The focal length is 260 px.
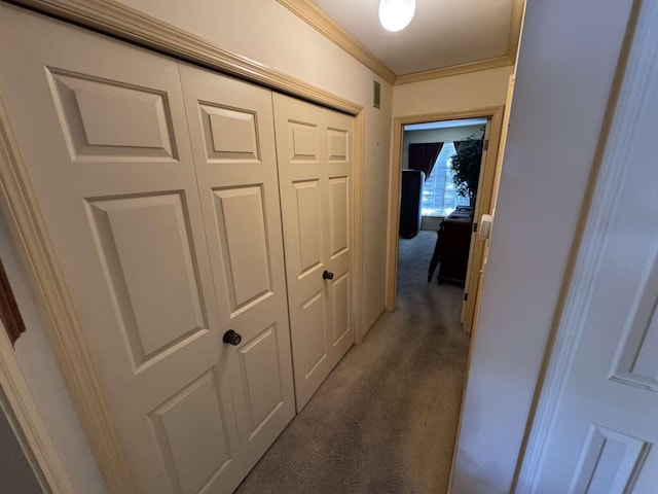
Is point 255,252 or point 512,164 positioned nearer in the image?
point 512,164

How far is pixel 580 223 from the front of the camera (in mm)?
602

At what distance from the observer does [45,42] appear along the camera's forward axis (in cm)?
59

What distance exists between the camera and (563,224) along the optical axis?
0.62 meters

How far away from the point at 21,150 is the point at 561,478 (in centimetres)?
165

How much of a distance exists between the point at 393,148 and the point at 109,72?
2172mm

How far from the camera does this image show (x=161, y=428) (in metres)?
0.92

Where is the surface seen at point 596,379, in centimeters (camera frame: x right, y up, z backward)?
(69, -34, -67)

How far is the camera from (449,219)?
3252 mm

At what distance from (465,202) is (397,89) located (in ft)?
15.5

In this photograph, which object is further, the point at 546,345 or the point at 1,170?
the point at 546,345

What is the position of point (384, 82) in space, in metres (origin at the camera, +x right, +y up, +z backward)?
(0.45, 1.35, -2.15)

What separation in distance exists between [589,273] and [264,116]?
123 cm

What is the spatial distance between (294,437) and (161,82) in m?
1.83

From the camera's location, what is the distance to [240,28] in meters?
0.98

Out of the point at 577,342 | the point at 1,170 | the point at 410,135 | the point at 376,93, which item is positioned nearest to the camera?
the point at 1,170

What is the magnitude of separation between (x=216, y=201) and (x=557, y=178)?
1047mm

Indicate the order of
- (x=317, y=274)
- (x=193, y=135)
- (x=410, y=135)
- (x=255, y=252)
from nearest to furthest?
(x=193, y=135) < (x=255, y=252) < (x=317, y=274) < (x=410, y=135)

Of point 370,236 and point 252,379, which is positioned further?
point 370,236

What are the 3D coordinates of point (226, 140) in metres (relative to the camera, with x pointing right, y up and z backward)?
(-0.40, 0.41, -1.01)

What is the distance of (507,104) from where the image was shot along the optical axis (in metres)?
1.72

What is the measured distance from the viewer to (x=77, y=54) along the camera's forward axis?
25.0 inches

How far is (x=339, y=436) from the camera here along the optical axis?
1555mm
